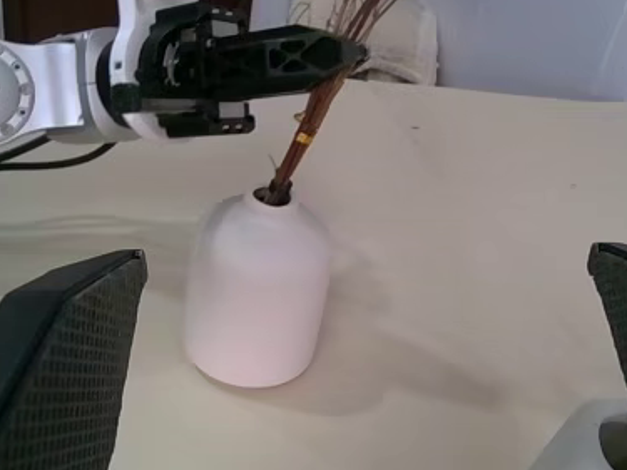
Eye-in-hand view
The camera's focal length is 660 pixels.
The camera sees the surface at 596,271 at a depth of 0.101 metres.
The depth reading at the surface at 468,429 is 0.343 metres.
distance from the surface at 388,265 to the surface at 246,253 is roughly 0.176 metres
